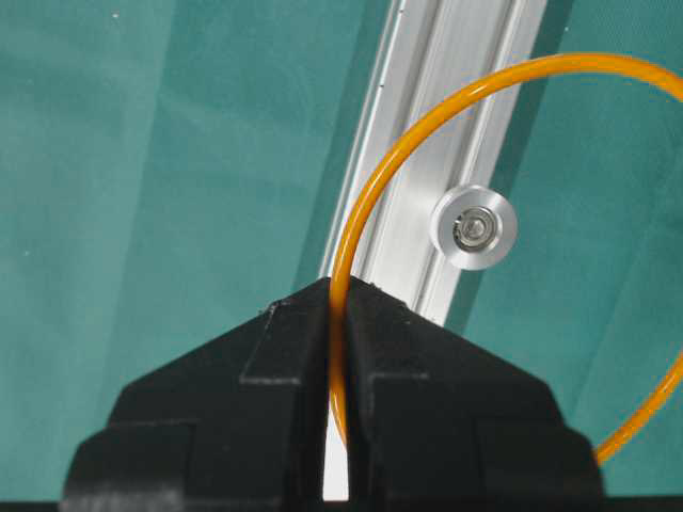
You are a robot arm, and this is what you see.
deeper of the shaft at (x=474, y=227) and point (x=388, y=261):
point (x=388, y=261)
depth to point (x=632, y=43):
0.319 m
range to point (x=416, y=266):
0.310 m
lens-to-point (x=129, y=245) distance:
0.322 m
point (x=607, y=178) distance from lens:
0.335 m
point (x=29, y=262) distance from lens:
0.319 m
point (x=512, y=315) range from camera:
0.352 m
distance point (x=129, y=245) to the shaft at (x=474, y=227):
0.159 m
